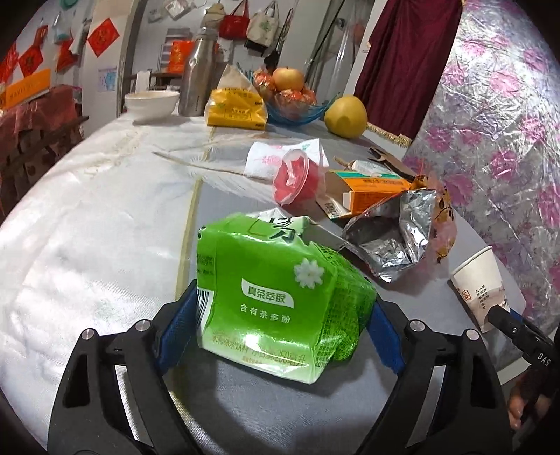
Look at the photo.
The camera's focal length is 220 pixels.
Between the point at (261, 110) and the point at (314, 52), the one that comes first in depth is the point at (261, 110).
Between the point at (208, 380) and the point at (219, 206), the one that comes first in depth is the point at (208, 380).
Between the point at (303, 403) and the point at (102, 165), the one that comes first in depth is the point at (303, 403).
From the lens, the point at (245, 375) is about 9 cm away.
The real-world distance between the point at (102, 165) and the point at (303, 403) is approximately 30 cm.
